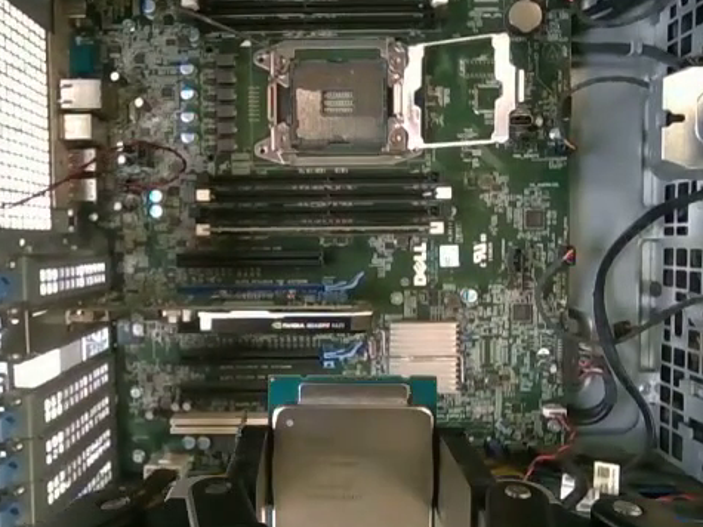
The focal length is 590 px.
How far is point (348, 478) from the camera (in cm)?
15.6
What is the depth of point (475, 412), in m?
0.37
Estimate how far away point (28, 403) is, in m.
0.26
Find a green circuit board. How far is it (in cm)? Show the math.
Position in the image: (281, 191)
Edges: (107, 214), (568, 200)
Span in pixels = √((568 − 107)² + (214 − 200)²) = 461 px
Real span ≈ 28.7 cm
Distance = focal length × real span ÷ span in pixels = 590 × 28.7 ÷ 461 = 36.7 cm
